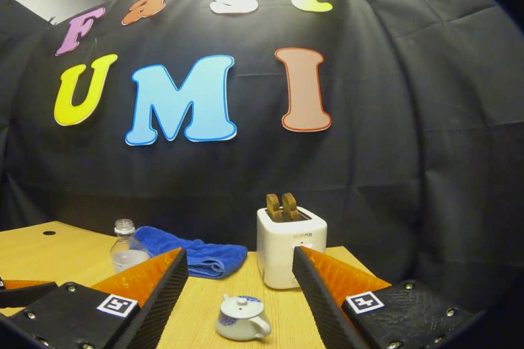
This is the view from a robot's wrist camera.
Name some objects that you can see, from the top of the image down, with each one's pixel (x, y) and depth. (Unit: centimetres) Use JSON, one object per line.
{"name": "blue letter M", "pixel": [203, 89], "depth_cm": 60.5}
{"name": "yellow letter U", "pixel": [65, 113], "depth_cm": 59.5}
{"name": "white toaster", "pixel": [277, 242], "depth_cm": 35.0}
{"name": "clear bottle", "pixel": [126, 252], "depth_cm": 24.6}
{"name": "blue towel", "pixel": [205, 260], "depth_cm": 43.8}

